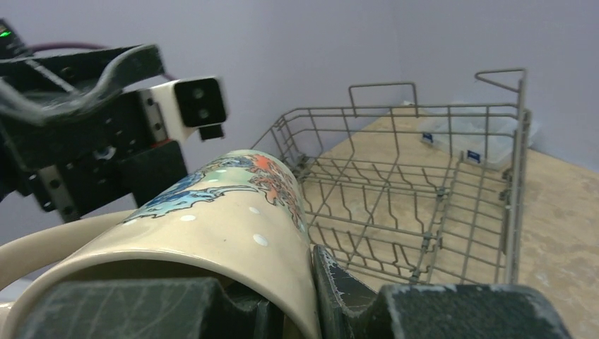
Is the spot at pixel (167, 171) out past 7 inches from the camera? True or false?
true

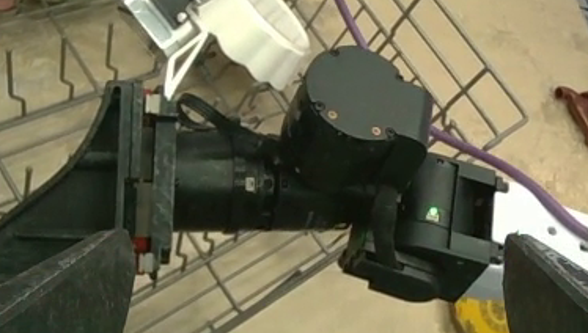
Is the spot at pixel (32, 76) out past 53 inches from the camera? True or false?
false

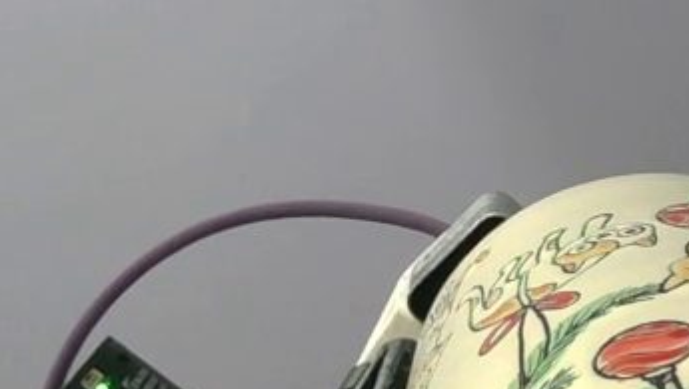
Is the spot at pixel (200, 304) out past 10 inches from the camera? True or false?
true

